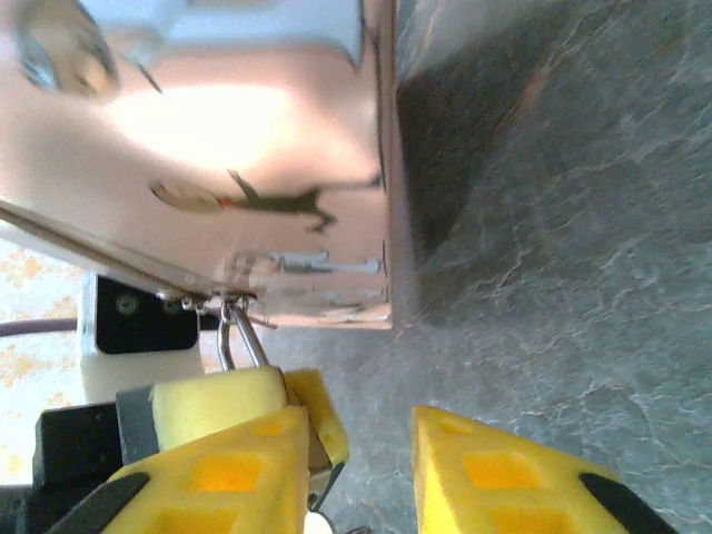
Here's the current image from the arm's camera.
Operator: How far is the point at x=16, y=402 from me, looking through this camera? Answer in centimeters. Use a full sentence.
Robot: The point at x=16, y=402 has a depth from the camera of 60.5 centimeters.
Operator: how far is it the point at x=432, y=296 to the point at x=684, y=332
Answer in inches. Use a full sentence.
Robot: The segment joining the point at x=432, y=296 and the point at x=684, y=332 has a length of 5.2 inches.
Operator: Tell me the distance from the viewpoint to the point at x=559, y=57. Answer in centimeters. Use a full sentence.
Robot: The point at x=559, y=57 is at a depth of 17.3 centimeters.
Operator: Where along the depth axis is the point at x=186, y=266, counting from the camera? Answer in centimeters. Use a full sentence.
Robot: The point at x=186, y=266 appears at a camera distance of 11.9 centimeters.
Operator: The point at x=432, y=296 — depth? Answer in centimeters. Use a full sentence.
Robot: The distance from the camera to the point at x=432, y=296 is 24.6 centimeters.
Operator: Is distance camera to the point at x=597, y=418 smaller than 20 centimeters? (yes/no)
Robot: Yes
